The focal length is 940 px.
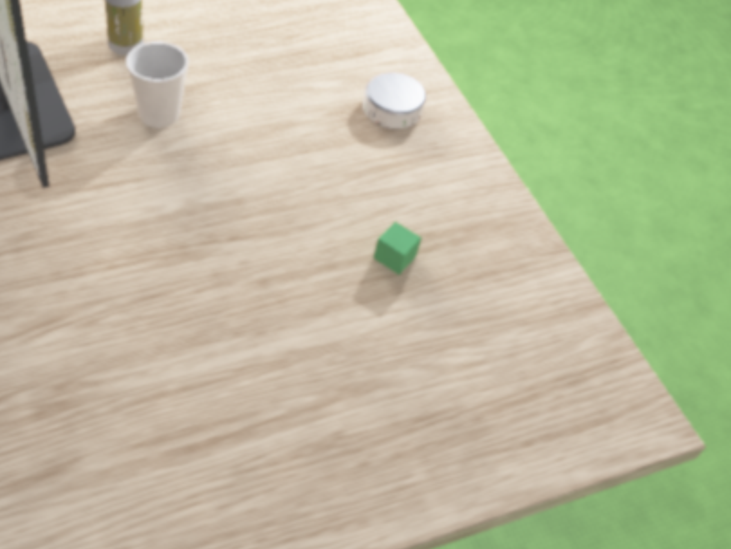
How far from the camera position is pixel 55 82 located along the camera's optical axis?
124.5cm

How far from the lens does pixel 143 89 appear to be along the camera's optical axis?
1170mm

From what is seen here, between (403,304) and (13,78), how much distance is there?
1.654 ft

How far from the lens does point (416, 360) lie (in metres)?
1.068

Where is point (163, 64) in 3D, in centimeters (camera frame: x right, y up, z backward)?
(-27.0, 28.2, -122.1)

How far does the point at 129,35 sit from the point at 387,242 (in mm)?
500

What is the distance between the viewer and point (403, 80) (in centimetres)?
130.8

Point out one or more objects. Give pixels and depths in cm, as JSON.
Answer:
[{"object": "block", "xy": [397, 248], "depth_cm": 111.3}, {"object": "can", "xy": [394, 100], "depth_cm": 128.0}, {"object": "cup", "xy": [157, 94], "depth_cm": 117.5}]

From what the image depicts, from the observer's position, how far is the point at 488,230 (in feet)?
3.952

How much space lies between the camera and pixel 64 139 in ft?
3.879

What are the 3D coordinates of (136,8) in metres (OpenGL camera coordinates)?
(-0.319, 0.371, -1.260)

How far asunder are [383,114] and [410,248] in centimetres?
24.6

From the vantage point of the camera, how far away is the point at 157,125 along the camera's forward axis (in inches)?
48.36

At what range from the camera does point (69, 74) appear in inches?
50.05
